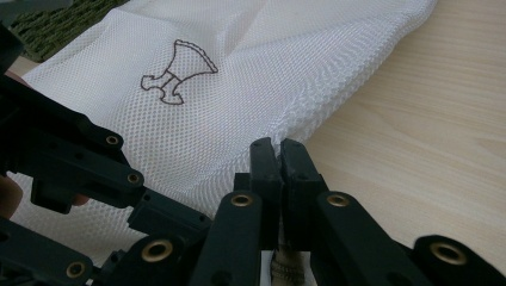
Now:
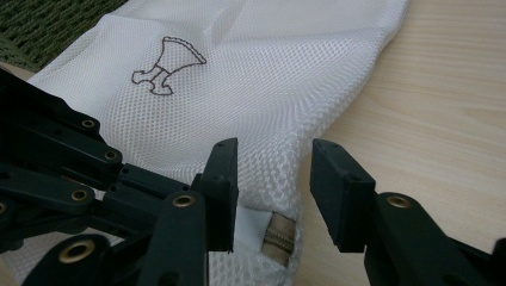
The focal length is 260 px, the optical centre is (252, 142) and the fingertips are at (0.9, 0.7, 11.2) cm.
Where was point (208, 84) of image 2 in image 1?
[219, 93]
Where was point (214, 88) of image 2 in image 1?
[224, 98]
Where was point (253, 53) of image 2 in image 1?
[263, 57]
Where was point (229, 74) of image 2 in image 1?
[239, 82]
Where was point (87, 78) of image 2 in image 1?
[92, 76]
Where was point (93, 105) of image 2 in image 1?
[99, 110]
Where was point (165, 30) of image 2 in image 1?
[176, 31]
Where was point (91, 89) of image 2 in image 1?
[96, 91]
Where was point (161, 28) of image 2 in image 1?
[172, 28]
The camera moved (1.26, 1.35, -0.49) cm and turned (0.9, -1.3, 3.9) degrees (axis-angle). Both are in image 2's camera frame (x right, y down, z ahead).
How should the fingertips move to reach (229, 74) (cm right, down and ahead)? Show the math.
In image 1: (239, 82)
Lens distortion: small
Corrected for the turn = (239, 82) rotated by (-0.9, 1.3, -3.9) degrees = (241, 87)
Parallax in y = 87 - 74 = 13 px
Pixels from centre = 87 - 142 = -55 px
Depth = (focal length * move down - pixels from centre * move ahead) / parallax = (260 * 1.35 - (-55) * (-0.49)) / 13 = (351 - 26.95) / 13 = 324.05 / 13 = 24.9 cm
Right of the camera = (x - centre x) * depth / focal length = (229 - 252) * 24.9 / 260 = -2.2 cm
Down from the camera = (y - centre y) * depth / focal length = (74 - 142) * 24.9 / 260 = -6.5 cm
From the fingertips = (right, down, depth) - fingertips = (-2.2, -6.5, 24.9) - (0.9, 0.7, 11.2) = (-3.1, -7.2, 13.7) cm
Would closing now pinch that exact spot? no
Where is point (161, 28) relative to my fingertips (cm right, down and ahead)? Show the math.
In image 1: (172, 28)
Lens distortion: small
Corrected for the turn = (172, 28) rotated by (-0.9, 1.3, -3.9) degrees = (172, 39)
Parallax in x = 172 - 161 = 11 px
Pixels from centre = 172 - 252 = -80 px
Depth = (focal length * move right - pixels from centre * move ahead) / parallax = (260 * 1.26 - (-80) * (-0.49)) / 11 = (327.6 - 39.2) / 11 = 288.4 / 11 = 26.2 cm
Right of the camera ~ -9.2 cm
Down from the camera ~ -11.7 cm
From the fingertips = (right, down, depth) - fingertips = (-9.2, -11.7, 26.2) - (0.9, 0.7, 11.2) = (-10.1, -12.4, 15.0) cm
Would closing now pinch that exact spot? no
